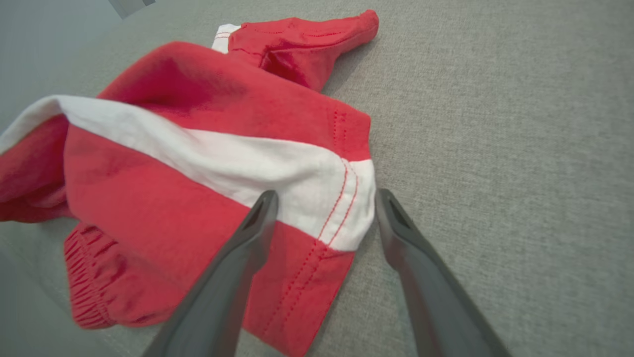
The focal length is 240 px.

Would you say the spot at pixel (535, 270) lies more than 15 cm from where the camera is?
nope
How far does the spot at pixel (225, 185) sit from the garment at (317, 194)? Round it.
4 cm
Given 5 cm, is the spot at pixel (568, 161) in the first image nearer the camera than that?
nope
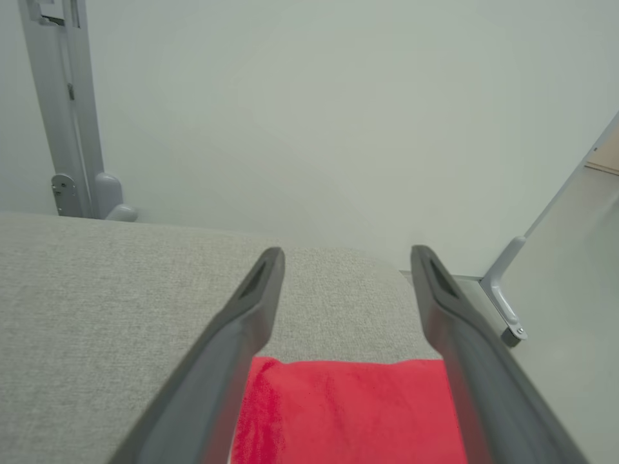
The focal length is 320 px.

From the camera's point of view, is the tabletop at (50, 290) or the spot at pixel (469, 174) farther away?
the spot at pixel (469, 174)
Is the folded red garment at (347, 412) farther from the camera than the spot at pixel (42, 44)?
nope
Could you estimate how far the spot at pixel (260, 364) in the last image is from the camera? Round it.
21 cm
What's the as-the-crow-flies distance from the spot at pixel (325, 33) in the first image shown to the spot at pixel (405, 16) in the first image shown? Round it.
9 cm
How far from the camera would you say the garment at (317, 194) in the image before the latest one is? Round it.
10 cm
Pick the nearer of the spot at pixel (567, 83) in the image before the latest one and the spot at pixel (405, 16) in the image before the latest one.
the spot at pixel (567, 83) in the image before the latest one
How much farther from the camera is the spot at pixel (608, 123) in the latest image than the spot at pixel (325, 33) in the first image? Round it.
46 cm
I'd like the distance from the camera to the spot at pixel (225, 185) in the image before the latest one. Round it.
10 cm
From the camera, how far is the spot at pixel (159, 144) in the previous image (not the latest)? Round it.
11 cm
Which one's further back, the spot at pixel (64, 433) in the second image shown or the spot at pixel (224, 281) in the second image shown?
the spot at pixel (224, 281) in the second image shown
